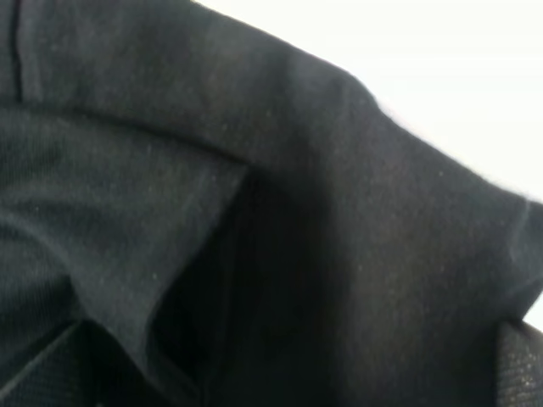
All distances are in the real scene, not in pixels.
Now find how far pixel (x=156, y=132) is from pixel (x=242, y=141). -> The Euclidean distance from pixel (x=242, y=141) to pixel (x=156, y=132) measures 2.0 cm.
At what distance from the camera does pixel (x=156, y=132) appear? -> The camera depth at pixel (x=156, y=132) is 11.7 cm.
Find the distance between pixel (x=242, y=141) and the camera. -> The depth of pixel (x=242, y=141) is 11.4 cm.
